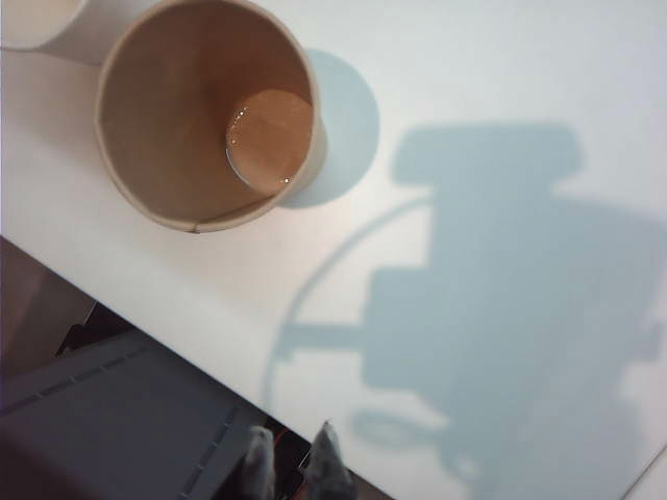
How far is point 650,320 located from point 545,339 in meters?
0.05

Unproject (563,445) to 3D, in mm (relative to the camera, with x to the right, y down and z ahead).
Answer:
(114, 101, 243)

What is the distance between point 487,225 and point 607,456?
13.3 cm

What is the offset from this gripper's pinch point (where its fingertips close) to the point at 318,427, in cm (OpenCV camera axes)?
(-0.3, 6.0, 16.3)

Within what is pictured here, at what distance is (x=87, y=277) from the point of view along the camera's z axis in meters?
0.27

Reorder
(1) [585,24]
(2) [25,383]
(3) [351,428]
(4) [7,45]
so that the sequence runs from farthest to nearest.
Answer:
(2) [25,383] → (3) [351,428] → (1) [585,24] → (4) [7,45]

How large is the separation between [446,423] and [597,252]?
11.5cm

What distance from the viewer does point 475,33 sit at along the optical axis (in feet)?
0.74

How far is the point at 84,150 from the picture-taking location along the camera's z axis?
256 mm

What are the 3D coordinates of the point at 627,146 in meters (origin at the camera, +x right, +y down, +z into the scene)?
(0.135, -0.048, 0.222)

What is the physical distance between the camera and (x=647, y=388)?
23.4cm

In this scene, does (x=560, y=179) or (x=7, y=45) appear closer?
(x=7, y=45)

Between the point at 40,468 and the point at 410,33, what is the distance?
54.2 cm

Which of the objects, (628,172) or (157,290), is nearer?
(628,172)

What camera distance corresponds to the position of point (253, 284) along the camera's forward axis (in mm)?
254

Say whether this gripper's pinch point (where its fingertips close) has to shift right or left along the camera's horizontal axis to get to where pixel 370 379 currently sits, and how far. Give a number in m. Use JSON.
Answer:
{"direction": "right", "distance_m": 0.025}

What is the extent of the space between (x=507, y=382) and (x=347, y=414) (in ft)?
0.28

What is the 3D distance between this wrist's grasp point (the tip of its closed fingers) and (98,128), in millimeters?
121

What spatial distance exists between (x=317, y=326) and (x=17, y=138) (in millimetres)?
194

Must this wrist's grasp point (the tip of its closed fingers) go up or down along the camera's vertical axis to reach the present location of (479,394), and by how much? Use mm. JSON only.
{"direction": "down", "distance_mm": 38}

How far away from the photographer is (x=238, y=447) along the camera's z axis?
713 millimetres

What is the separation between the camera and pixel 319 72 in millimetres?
236

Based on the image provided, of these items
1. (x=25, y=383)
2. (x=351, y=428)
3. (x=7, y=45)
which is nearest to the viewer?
(x=7, y=45)

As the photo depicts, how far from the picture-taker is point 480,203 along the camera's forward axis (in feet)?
0.77

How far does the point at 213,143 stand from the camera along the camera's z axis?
230 millimetres

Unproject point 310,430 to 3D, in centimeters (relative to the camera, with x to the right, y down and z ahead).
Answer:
(-1.6, 10.0, 25.9)
